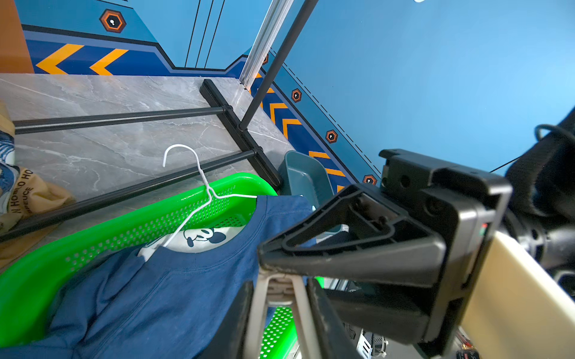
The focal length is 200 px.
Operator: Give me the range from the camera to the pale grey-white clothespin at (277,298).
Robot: 9.3 centimetres
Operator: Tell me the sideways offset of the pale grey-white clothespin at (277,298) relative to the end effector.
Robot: left by 0.2 centimetres
